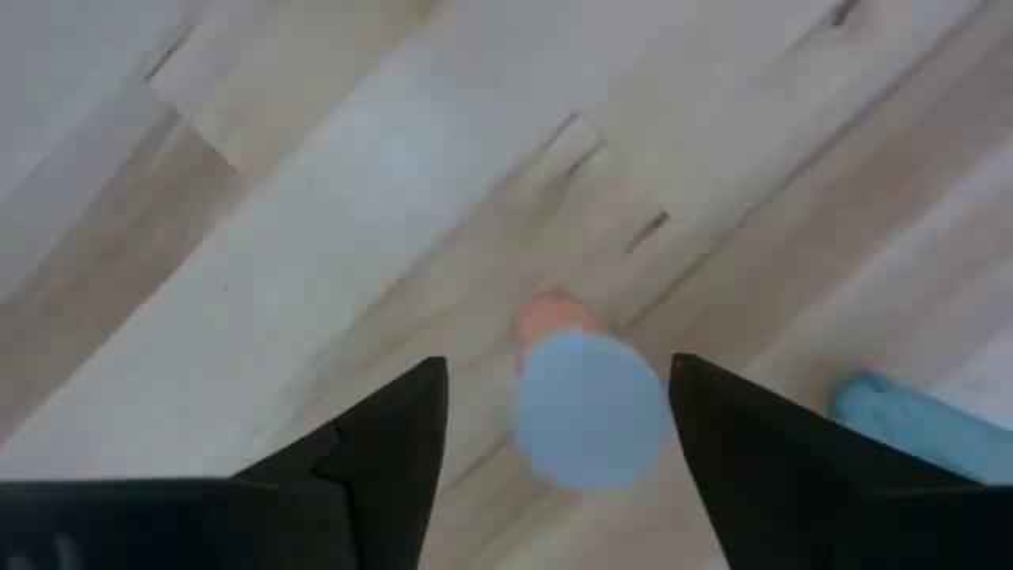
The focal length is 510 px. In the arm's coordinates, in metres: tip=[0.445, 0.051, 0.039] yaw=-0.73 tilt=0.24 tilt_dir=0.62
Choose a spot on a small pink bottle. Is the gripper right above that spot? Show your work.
Small pink bottle: pixel (584, 398)
Where the gripper would land: (559, 379)
Gap right in the picture ≈ 0.002 m
Gap up in the picture ≈ 0.004 m
Picture right, in the arm's axes = (cos(yaw), sin(yaw)) = (cos(-0.73), sin(-0.73)) = (0.745, -0.667)
Picture up, in the arm's axes = (-sin(yaw), cos(yaw)) = (0.667, 0.745)
Move = gap right × picture right + gap up × picture up = 0.002 × (0.745, -0.667) + 0.004 × (0.667, 0.745) = (0.004, 0.002) m
Target = tip + move = (0.445, 0.051) + (0.004, 0.002) = (0.449, 0.053) m
Length of the move = √(0.004² + 0.002²) = 0.004 m
Lined up (within 0.02 m)? 0.004 < 0.02, so yes
